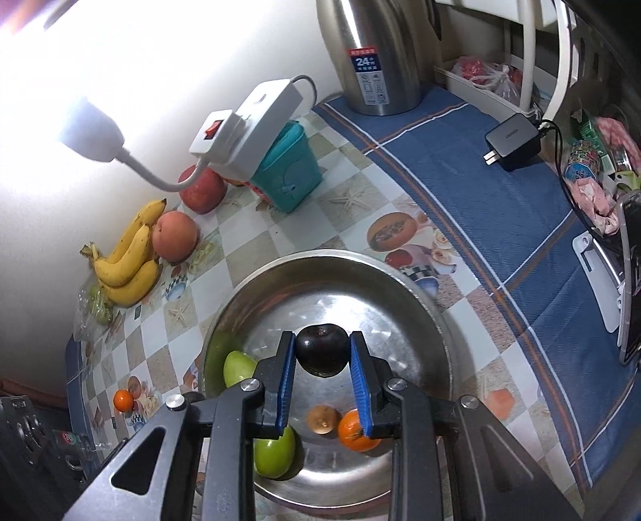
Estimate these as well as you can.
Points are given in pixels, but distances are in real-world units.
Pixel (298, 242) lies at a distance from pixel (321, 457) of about 8.8 in.
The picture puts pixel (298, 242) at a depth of 10.6 in.
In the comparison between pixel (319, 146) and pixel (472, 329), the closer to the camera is pixel (472, 329).
